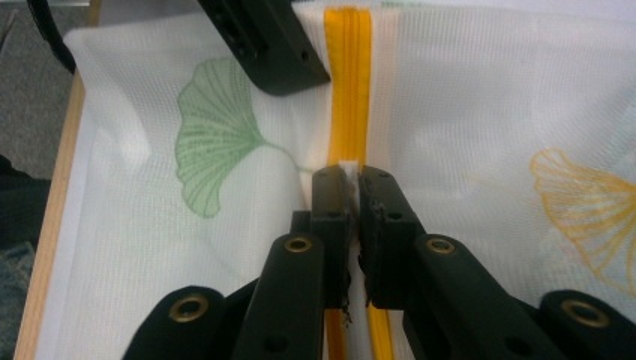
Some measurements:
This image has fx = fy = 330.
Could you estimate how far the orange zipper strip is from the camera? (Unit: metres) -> 0.111 m
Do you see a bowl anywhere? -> no
